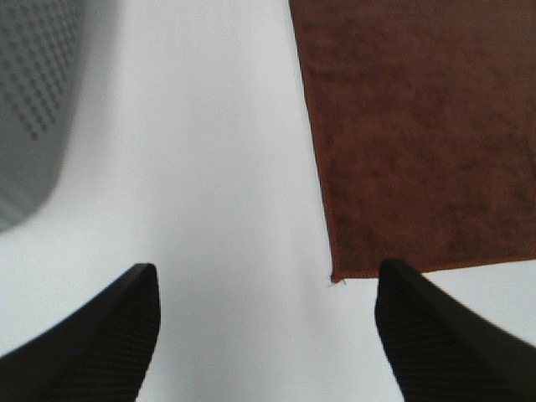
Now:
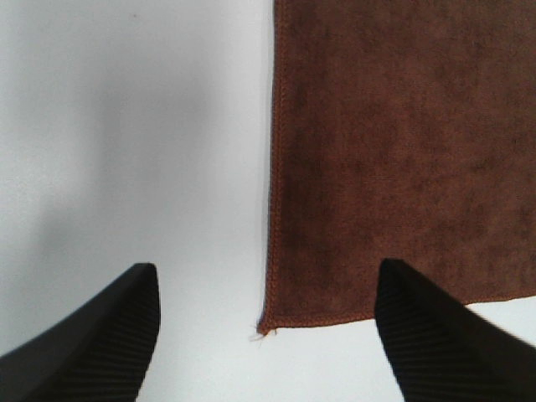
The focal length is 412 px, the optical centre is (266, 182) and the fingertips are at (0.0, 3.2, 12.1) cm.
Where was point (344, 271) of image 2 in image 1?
[384, 240]
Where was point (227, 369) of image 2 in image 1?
[315, 307]
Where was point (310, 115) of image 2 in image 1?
[337, 149]
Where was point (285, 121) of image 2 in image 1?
[322, 154]
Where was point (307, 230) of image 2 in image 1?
[351, 214]
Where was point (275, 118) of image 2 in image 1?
[316, 153]
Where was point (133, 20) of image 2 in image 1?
[235, 119]
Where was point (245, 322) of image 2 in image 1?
[322, 276]
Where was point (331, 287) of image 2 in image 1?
[377, 251]
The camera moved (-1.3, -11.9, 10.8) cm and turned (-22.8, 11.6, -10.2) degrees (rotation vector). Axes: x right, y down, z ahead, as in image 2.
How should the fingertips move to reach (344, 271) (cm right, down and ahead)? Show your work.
Same point in image 1: (384, 240)
Lens distortion: small
Without the rotation = (384, 240) rotated by (22.8, -11.6, 10.2) degrees = (301, 87)
Disparity in y = 87 − 271 = -184 px
Pixels from centre = 87 − 182 = -95 px
Depth = (focal length × move down − pixels from centre × move ahead) ÷ disparity = (412 × (-11.9) − (-95) × 10.8) ÷ (-184) = (-4902.8 − (-1026)) ÷ (-184) = -3876.8 ÷ (-184) = 21.1 cm
Right of the camera = (x − centre x) × depth ÷ focal length = (344 − 266) × 21.1 ÷ 412 = 4.0 cm
Down from the camera = (y − centre y) × depth ÷ focal length = (271 − 182) × 21.1 ÷ 412 = 4.6 cm
From the fingertips = (right, down, depth) − fingertips = (4.0, 4.6, 21.1) − (0.0, 3.2, 12.1) = (4.0, 1.4, 9.0) cm
If I closed now, would that point be between the fingertips? no
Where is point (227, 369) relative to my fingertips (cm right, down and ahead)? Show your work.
Same point in image 1: (315, 307)
Lens distortion: small
Without the rotation = (315, 307) rotated by (22.8, -11.6, 10.2) degrees = (223, 139)
Disparity in y = 139 − 369 = -230 px
Pixels from centre = 139 − 182 = -43 px
Depth = (focal length × move down − pixels from centre × move ahead) ÷ disparity = (412 × (-11.9) − (-43) × 10.8) ÷ (-230) = (-4902.8 − (-464.4)) ÷ (-230) = -4438.4 ÷ (-230) = 19.3 cm
Right of the camera = (x − centre x) × depth ÷ focal length = (227 − 266) × 19.3 ÷ 412 = -1.8 cm
Down from the camera = (y − centre y) × depth ÷ focal length = (369 − 182) × 19.3 ÷ 412 = 8.8 cm
From the fingertips = (right, down, depth) − fingertips = (-1.8, 8.8, 19.3) − (0.0, 3.2, 12.1) = (-1.8, 5.6, 7.2) cm
If I closed now, would that point be between the fingertips? no
